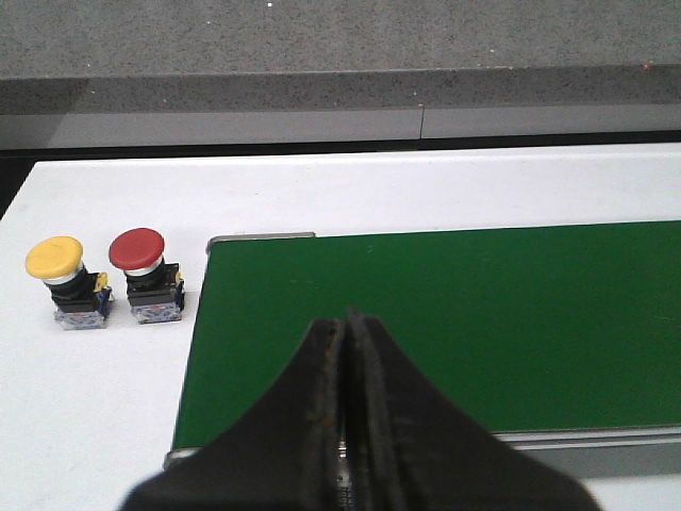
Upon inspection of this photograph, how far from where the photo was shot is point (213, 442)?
6.8 centimetres

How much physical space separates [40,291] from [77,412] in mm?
128

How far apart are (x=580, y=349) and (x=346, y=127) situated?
324mm

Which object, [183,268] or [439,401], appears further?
[183,268]

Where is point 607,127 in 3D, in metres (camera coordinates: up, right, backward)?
(0.110, 0.279, -0.552)

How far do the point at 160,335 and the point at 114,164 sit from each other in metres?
0.234

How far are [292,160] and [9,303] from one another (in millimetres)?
287

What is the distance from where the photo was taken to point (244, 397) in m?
0.299

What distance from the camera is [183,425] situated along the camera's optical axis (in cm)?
28.9

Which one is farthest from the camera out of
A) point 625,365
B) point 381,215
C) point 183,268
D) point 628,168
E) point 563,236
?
point 628,168

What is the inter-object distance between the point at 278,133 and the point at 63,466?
0.350m

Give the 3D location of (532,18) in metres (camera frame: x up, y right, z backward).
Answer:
(0.226, 0.203, -0.558)

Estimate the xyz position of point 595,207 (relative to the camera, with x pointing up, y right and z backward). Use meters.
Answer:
(0.023, 0.238, -0.492)

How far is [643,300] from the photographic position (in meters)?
0.336

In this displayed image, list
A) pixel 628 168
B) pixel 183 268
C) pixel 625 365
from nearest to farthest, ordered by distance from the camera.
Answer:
pixel 625 365 < pixel 183 268 < pixel 628 168

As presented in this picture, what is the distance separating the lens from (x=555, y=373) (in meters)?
0.303

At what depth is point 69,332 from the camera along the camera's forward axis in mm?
413

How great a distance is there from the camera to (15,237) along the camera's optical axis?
1.590 feet

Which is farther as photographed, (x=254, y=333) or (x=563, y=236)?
(x=563, y=236)

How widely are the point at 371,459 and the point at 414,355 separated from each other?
245 mm

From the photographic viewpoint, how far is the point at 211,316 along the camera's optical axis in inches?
13.32

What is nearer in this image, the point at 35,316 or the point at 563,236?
the point at 563,236

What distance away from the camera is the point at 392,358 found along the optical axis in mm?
94
